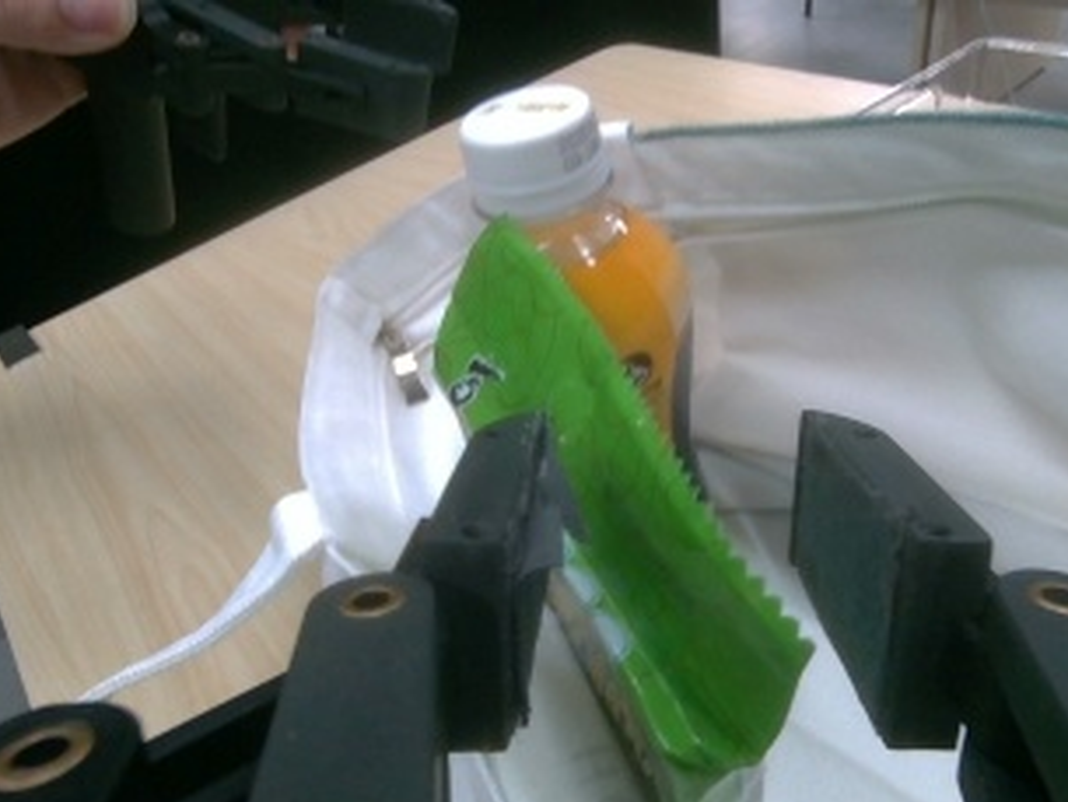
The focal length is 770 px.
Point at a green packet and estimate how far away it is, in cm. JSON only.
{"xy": [691, 646], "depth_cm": 9.5}
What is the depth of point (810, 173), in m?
0.201
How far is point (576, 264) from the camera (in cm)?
16.8
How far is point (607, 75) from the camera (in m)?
0.645
